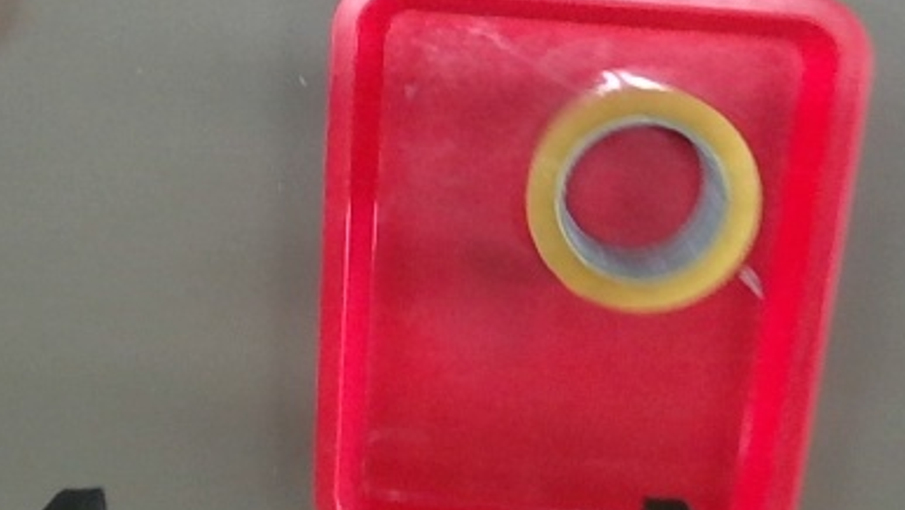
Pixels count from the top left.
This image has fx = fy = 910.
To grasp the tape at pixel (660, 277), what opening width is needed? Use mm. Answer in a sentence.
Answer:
The true width of the tape at pixel (660, 277) is 113 mm.
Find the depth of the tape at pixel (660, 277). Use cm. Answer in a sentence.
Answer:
From where the picture was taken, the tape at pixel (660, 277) is about 45.6 cm away.
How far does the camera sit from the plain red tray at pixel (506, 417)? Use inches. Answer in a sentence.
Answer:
The range from the camera to the plain red tray at pixel (506, 417) is 20.6 in.
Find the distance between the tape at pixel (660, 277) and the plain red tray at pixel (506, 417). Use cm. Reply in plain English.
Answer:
Straight-line distance, the tape at pixel (660, 277) to the plain red tray at pixel (506, 417): 13.2 cm.
